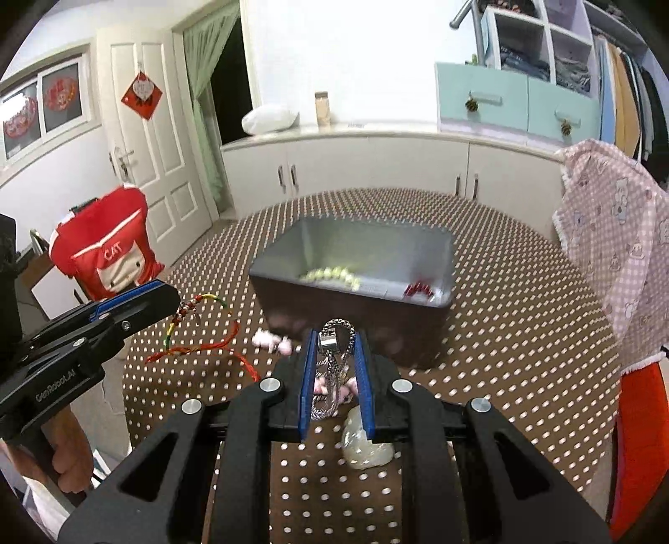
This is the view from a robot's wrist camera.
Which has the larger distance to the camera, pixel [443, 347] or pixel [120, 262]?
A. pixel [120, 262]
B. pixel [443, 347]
A.
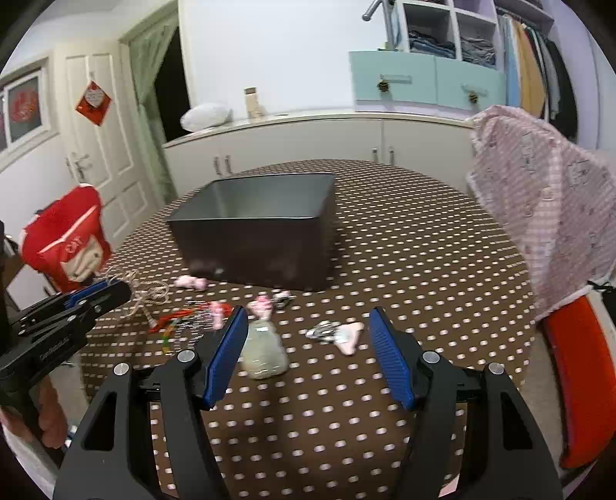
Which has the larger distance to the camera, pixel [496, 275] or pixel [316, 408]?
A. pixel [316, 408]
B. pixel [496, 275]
B.
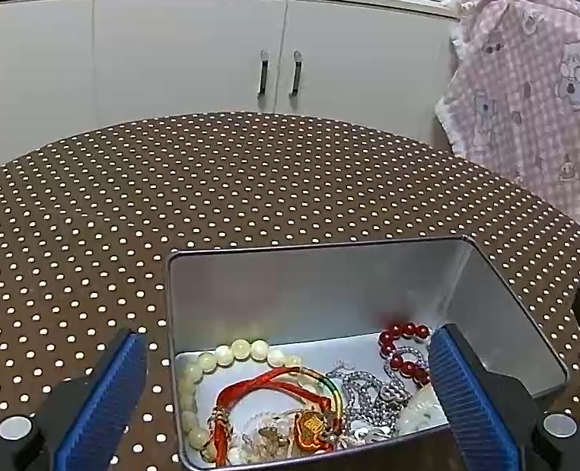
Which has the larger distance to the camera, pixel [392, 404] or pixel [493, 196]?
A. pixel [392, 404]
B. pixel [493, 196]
B.
